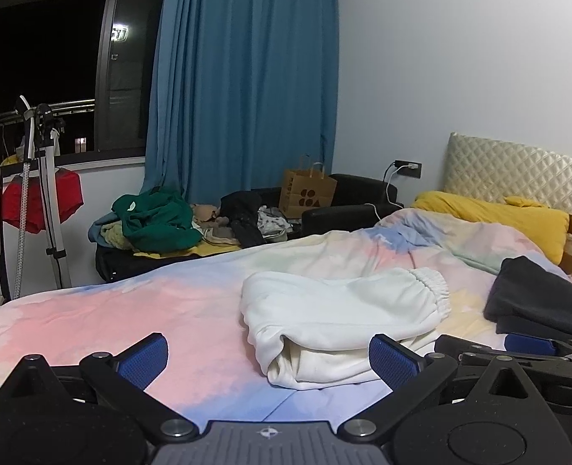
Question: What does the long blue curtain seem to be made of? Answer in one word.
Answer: Fabric

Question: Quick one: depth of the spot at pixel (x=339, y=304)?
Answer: approximately 50 cm

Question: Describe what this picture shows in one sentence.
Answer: A bedroom seen from a gripper's camera, with a folded white blanket on a pastel-coloured bed, a pile of clothes behind it, and a tall blue curtain by a dark window.

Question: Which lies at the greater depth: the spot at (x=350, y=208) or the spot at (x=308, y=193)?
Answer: the spot at (x=308, y=193)

